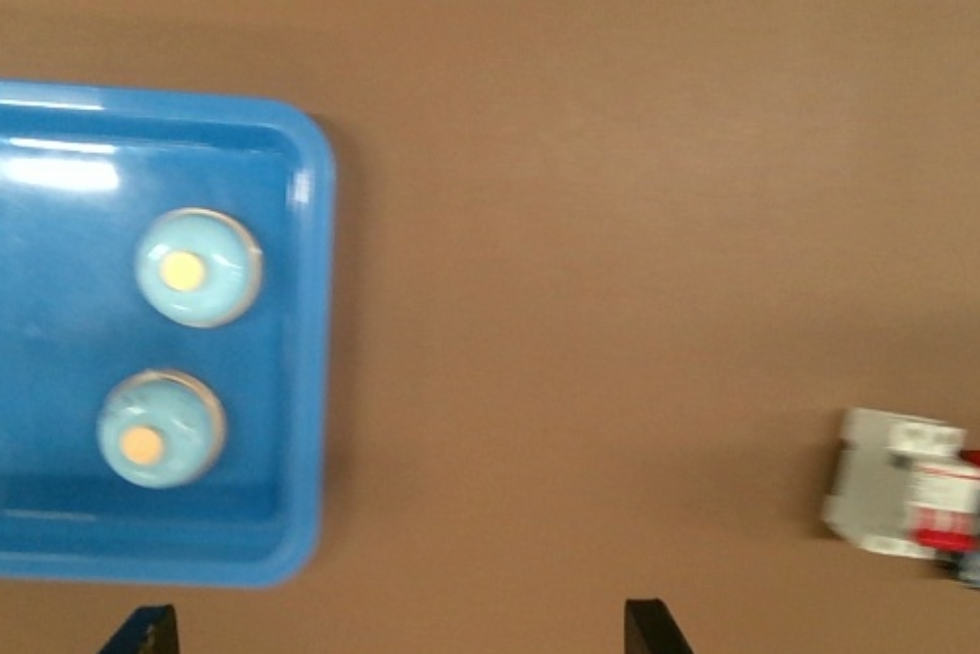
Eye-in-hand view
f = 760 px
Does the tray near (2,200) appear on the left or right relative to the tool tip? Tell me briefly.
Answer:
The tray? left.
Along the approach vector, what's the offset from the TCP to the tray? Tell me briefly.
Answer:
Around 260mm forward.
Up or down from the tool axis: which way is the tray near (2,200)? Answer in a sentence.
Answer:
It's up.
